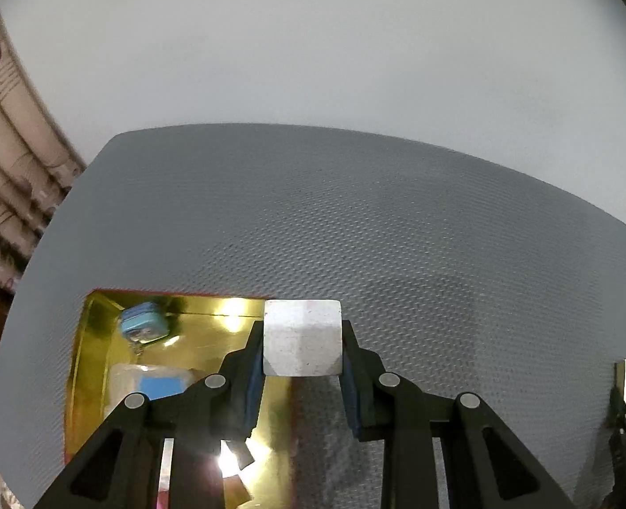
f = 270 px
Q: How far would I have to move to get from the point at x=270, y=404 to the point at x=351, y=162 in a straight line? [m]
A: I'd say 0.256 m.
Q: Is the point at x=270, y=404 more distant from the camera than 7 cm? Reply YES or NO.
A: YES.
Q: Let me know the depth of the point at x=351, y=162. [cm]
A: Roughly 29.8 cm from the viewpoint.
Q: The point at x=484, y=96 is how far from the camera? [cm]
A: 24.4 cm, roughly.
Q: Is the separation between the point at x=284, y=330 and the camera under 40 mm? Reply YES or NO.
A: NO.
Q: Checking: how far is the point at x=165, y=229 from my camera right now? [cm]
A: Estimated at 27.4 cm.
